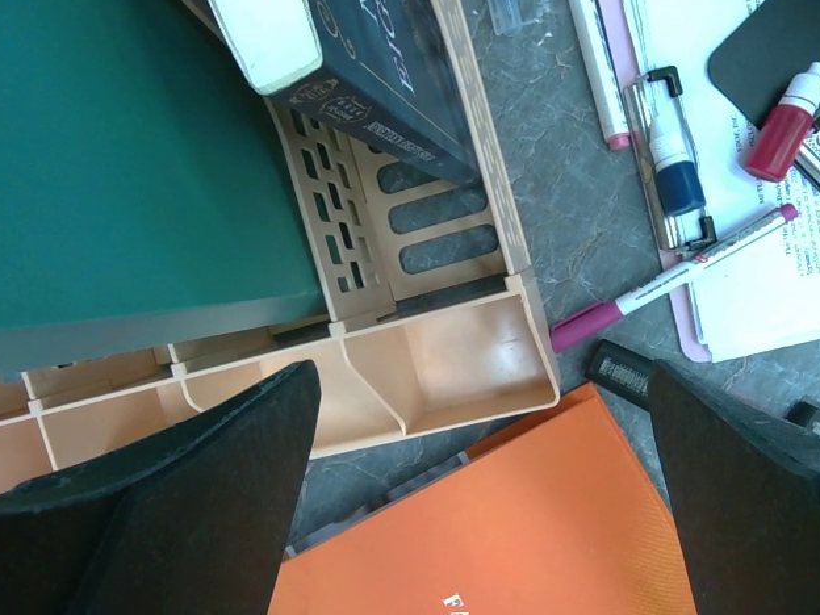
### Looking at this frame, how far are the fingertips from the dark book at (335, 44)?
8.4 cm

### How far does the TCP still need to travel forward to reach the level of the orange folder?
1.1 cm

### How far off is the pink marker at (594, 318) from the hand's fingertips?
16.9 cm

### How far must the fingertips go to be at the red-capped bottle?
22.1 cm

### With respect to the gripper, is the orange folder located on the left or on the right?
Right

